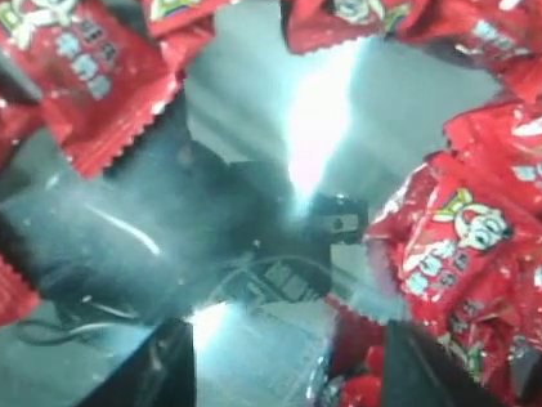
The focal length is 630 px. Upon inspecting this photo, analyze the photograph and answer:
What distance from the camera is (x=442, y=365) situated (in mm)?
99

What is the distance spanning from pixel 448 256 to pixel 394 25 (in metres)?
0.049

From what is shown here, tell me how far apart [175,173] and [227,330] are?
1.54 inches

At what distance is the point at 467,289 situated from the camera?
5.35 inches

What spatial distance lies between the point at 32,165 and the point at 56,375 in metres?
0.047

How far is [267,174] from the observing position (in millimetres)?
144

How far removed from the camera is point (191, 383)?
0.111 m

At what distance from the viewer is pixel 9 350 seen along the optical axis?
139 mm

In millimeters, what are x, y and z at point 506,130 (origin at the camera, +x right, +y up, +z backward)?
(51, 16, -137)

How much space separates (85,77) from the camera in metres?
0.116

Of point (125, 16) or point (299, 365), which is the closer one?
point (125, 16)

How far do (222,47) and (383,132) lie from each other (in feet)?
0.137

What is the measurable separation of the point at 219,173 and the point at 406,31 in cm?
5.0

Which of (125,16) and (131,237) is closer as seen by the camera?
(125,16)

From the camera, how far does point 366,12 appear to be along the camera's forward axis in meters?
0.119

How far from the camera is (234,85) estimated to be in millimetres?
137

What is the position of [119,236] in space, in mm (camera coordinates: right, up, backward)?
(-33, -7, -139)

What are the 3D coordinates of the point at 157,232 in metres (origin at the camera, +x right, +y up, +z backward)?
(-0.025, -0.006, -0.140)

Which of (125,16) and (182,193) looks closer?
(125,16)

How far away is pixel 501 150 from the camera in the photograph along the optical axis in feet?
0.451
